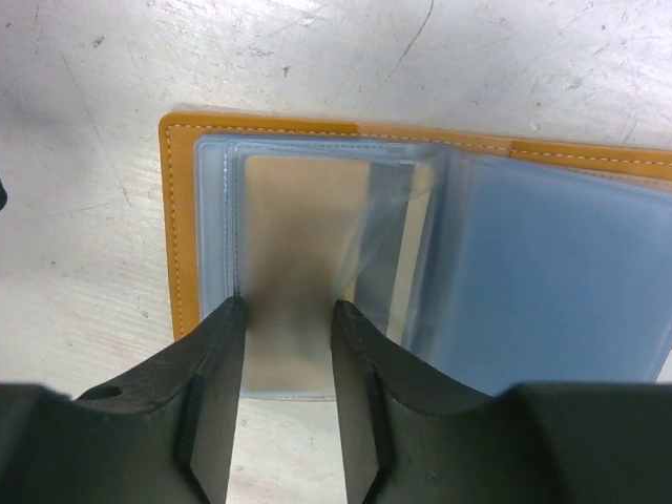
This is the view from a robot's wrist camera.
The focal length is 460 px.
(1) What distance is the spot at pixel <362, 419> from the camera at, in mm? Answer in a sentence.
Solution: Seen from the camera, the spot at pixel <362, 419> lies at a depth of 86 millimeters.
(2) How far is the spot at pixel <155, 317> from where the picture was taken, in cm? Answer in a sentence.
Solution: The spot at pixel <155, 317> lies at roughly 16.4 centimeters from the camera.
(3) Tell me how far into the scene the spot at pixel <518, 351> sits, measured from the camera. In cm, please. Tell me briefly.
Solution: The depth of the spot at pixel <518, 351> is 12.8 centimeters.
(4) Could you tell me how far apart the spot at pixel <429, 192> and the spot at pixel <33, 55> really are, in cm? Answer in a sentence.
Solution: A straight line from the spot at pixel <429, 192> to the spot at pixel <33, 55> would be 12.3 centimeters long.
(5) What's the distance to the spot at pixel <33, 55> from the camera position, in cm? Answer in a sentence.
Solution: In camera coordinates, the spot at pixel <33, 55> has a depth of 12.5 centimeters.
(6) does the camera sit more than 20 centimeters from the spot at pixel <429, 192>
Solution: no
